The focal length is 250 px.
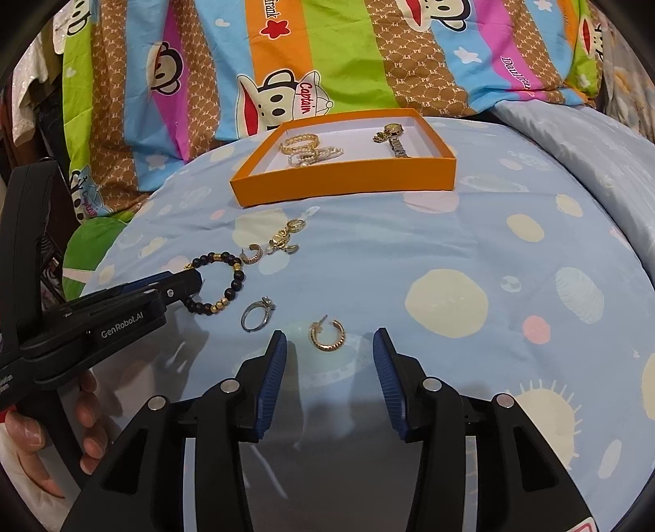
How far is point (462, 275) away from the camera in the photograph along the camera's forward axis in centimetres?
14.2

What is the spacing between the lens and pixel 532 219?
0.16 metres

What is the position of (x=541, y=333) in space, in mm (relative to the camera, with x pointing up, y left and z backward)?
(-33, -120, -103)

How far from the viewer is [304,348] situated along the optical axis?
0.13 meters

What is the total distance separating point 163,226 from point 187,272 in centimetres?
18.4

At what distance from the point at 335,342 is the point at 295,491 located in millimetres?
81

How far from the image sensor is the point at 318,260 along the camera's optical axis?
17.4 cm

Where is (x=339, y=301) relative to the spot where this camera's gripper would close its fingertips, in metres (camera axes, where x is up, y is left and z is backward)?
(0.021, -0.005, -0.020)

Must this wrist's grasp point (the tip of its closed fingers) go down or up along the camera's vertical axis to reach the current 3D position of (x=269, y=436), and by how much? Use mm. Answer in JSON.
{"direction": "down", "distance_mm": 42}

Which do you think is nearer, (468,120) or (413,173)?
(413,173)

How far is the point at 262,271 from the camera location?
0.18 metres

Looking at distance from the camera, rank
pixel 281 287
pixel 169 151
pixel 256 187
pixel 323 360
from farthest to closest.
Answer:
pixel 169 151 > pixel 256 187 > pixel 281 287 > pixel 323 360

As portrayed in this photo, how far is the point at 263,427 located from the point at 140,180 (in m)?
0.70

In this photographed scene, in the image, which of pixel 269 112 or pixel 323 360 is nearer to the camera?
pixel 323 360

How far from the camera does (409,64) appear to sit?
370mm

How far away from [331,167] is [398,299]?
0.13 m

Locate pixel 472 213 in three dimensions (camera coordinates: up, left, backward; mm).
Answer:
(50, -115, -176)

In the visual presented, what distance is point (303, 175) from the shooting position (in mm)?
209

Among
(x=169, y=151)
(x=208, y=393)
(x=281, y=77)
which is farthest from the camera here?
(x=169, y=151)

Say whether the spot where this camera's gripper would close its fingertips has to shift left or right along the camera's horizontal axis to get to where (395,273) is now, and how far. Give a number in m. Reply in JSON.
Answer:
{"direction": "right", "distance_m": 0.040}

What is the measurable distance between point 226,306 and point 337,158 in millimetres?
216

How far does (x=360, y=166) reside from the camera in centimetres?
19.7

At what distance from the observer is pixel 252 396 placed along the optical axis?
0.234 feet

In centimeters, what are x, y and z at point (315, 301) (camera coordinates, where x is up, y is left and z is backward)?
(-1.6, 0.8, -15.2)

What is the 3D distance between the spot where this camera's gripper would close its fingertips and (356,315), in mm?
23

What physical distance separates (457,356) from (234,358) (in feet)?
0.40
